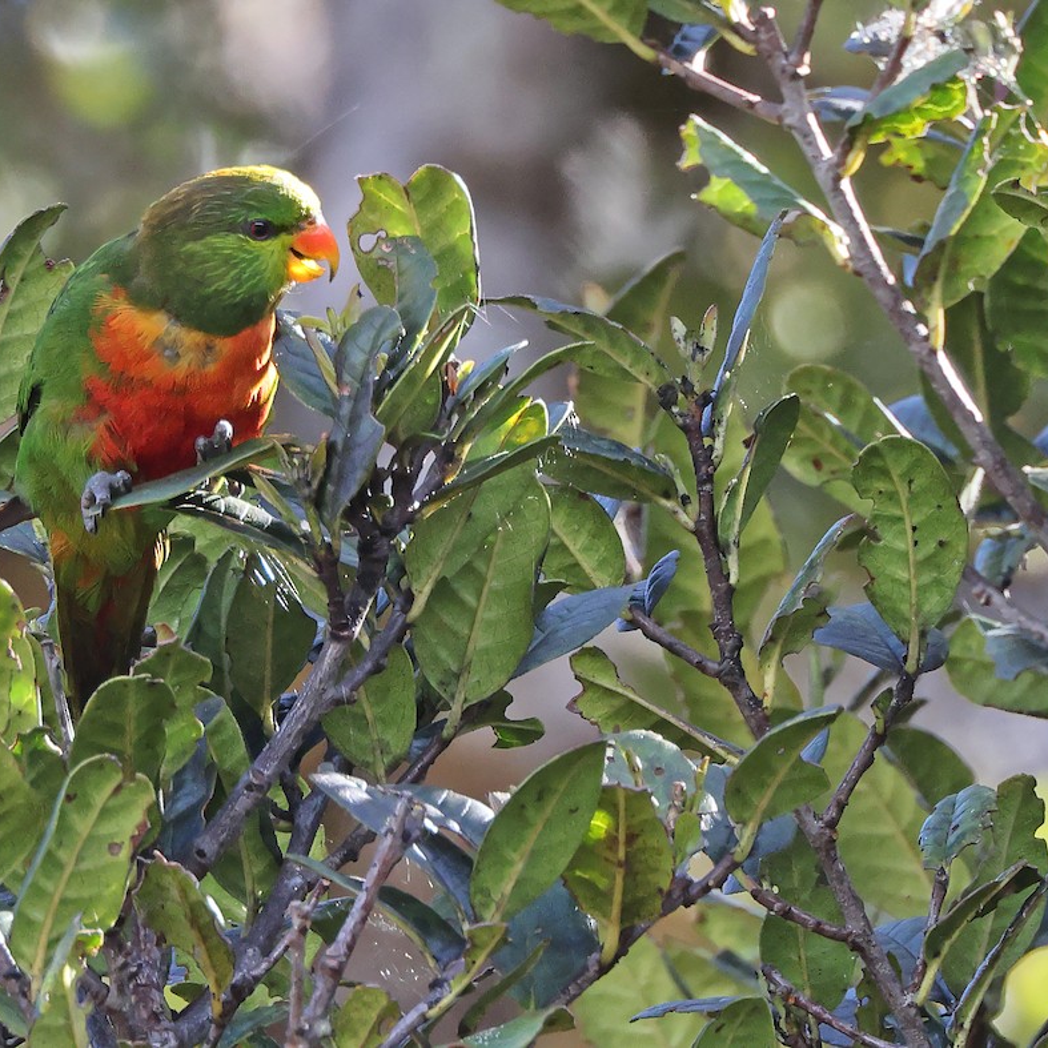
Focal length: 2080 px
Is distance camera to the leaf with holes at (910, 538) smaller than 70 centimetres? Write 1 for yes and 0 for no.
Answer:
1
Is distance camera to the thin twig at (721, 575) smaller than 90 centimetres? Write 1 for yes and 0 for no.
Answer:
1
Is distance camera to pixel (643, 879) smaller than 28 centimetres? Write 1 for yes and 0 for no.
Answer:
0
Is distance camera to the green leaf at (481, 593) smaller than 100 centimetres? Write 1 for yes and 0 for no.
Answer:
1
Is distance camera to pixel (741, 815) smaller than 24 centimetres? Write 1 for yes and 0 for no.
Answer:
0
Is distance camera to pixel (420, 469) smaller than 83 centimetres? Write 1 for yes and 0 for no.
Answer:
1
